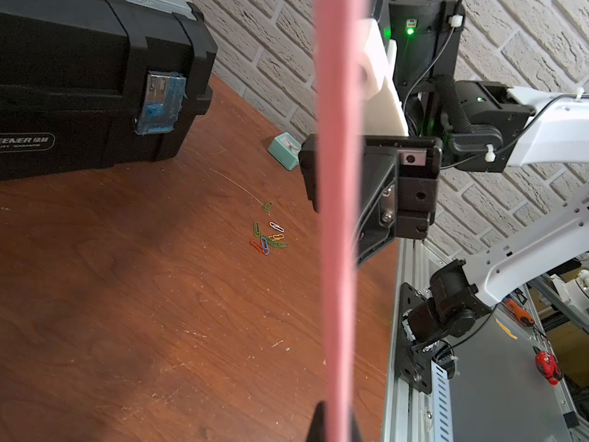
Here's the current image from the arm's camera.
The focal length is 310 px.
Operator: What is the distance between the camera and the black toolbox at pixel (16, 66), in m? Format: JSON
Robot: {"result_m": 0.278}
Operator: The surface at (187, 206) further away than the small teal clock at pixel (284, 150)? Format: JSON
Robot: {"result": false}
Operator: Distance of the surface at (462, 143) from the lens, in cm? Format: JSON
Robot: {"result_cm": 27.4}
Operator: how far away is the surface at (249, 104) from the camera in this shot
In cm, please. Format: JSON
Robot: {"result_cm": 70.0}
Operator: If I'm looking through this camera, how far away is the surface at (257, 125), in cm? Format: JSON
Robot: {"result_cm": 66.9}
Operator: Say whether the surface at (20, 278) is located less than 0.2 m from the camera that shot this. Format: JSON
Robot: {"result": false}
